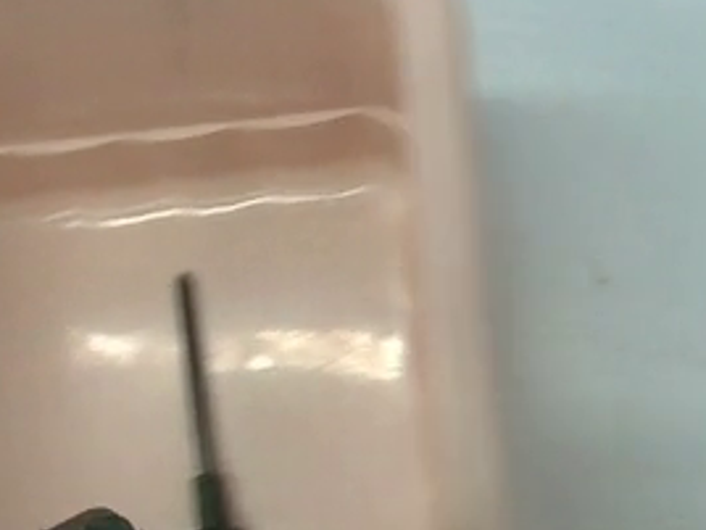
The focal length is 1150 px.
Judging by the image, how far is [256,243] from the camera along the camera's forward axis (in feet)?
1.25

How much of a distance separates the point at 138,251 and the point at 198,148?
4.7 centimetres

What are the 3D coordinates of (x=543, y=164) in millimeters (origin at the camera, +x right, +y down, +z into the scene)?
(63, -32, 372)

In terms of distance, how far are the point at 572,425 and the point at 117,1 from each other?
187 millimetres

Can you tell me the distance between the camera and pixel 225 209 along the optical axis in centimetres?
38.3

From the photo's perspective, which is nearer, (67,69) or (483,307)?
(483,307)

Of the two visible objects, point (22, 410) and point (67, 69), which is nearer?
point (67, 69)

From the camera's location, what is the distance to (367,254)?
372mm

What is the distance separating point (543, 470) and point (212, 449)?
107 millimetres

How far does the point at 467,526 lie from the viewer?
221 mm

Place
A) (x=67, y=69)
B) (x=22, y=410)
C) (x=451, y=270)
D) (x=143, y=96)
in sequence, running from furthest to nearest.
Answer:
1. (x=22, y=410)
2. (x=143, y=96)
3. (x=67, y=69)
4. (x=451, y=270)

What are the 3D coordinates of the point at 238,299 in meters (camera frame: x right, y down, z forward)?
(-0.036, 0.012, 0.379)

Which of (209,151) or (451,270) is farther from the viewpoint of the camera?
(209,151)

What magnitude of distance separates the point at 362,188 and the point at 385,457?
86mm

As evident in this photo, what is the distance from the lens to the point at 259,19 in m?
0.28

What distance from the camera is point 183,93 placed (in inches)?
12.67

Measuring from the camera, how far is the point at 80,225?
1.286 feet

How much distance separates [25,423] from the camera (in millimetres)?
388

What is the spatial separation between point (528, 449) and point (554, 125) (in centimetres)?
10.5

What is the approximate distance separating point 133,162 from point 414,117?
15.4cm

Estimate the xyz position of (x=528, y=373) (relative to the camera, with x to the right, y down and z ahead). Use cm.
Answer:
(5.7, 3.5, 36.4)

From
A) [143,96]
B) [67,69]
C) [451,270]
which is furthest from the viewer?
[143,96]

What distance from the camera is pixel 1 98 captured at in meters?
0.32
